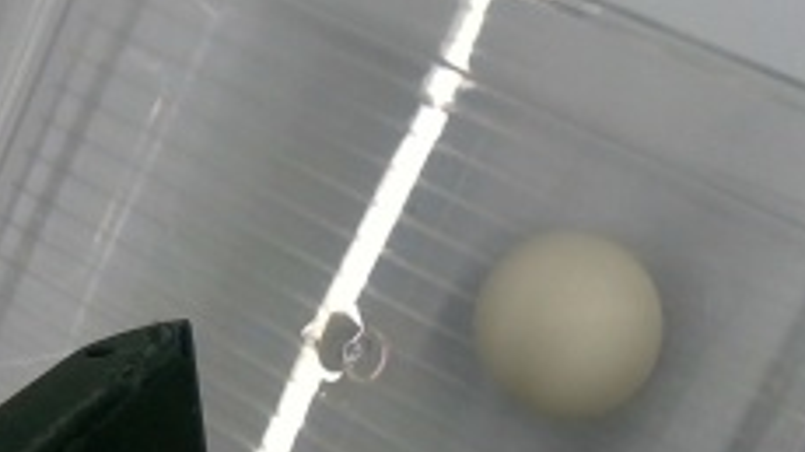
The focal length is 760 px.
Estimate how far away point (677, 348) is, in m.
0.186
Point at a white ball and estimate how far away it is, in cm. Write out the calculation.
Pixel: (565, 303)
Endpoints: (477, 324), (659, 324)
Size in pixels = 659 - 477 = 182 px
True size ~ 4.2 cm
Distance = focal length * true size / size in pixels = 760 * 4.2 / 182 = 17.5 cm
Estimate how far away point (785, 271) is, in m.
0.181
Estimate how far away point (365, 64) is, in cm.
20.0
